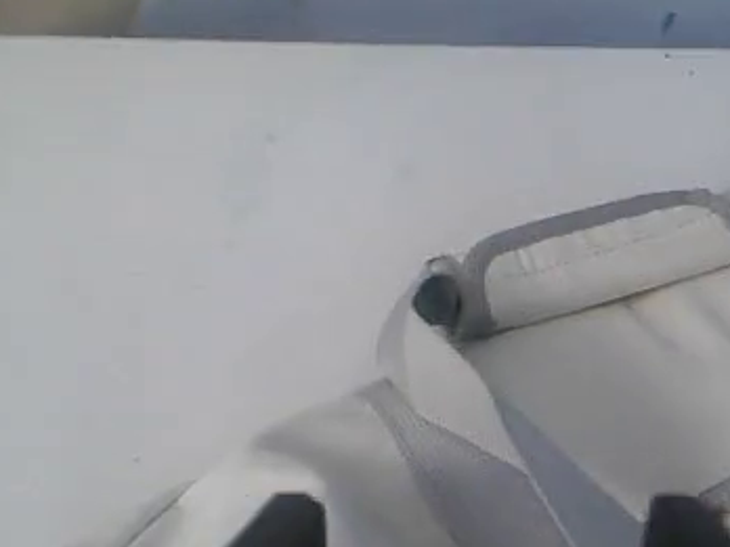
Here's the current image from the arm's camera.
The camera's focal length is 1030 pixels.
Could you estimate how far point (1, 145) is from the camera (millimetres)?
Around 435 mm
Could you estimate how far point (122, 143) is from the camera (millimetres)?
Around 444 mm
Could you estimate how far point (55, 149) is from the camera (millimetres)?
Around 438 mm
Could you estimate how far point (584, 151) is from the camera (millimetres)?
Around 485 mm
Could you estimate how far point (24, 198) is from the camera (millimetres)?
Around 425 mm
